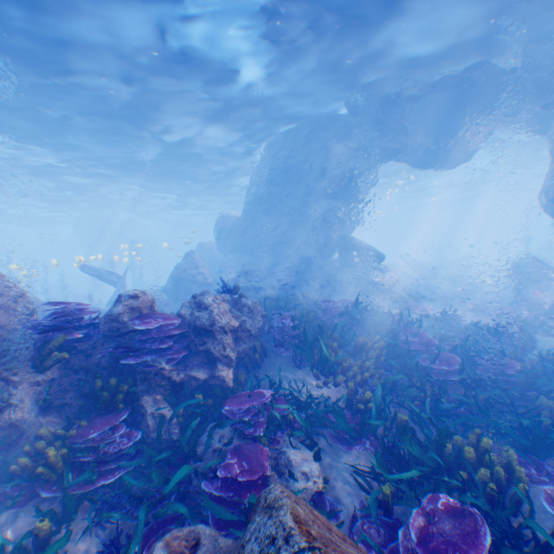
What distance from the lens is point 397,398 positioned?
662 centimetres

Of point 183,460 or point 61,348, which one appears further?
point 61,348

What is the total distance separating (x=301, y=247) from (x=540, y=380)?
44.1 feet

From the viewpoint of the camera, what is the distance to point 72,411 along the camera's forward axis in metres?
5.40

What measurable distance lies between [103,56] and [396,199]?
4289 centimetres

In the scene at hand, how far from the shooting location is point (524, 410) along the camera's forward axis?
6316 millimetres

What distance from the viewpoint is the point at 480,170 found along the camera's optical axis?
31.2 m

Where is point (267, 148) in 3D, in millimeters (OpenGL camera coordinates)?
(-662, 9368, -20188)

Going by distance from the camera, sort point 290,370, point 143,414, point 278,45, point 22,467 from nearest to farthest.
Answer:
point 22,467, point 143,414, point 290,370, point 278,45

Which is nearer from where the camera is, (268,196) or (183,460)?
(183,460)

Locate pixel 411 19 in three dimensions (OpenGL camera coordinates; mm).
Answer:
(5038, 9638, -10367)

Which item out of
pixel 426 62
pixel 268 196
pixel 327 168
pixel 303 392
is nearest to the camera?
pixel 303 392

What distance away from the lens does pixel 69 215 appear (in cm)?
4197

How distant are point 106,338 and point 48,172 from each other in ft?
85.7

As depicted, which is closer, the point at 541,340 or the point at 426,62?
the point at 541,340

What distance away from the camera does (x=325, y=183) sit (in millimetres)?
17250

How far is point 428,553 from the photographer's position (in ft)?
10.4

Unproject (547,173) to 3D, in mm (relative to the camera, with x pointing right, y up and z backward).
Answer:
(15320, 5858, -15688)

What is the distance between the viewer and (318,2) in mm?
9445

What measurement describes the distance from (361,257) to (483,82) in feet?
33.7

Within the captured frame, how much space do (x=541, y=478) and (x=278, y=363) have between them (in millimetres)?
5509

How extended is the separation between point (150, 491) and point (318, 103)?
1787 cm

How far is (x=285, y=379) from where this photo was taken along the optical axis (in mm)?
7191
